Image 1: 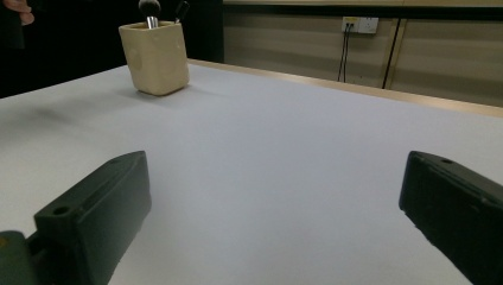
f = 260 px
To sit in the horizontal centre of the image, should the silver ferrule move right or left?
right
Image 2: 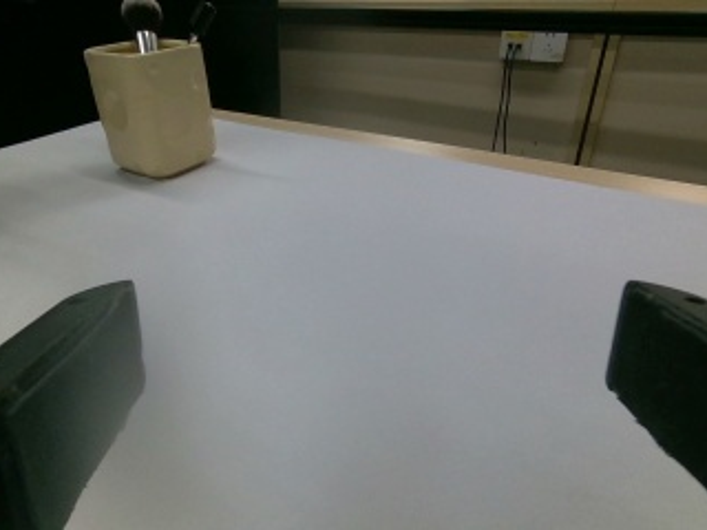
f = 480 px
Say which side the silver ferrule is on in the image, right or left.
left
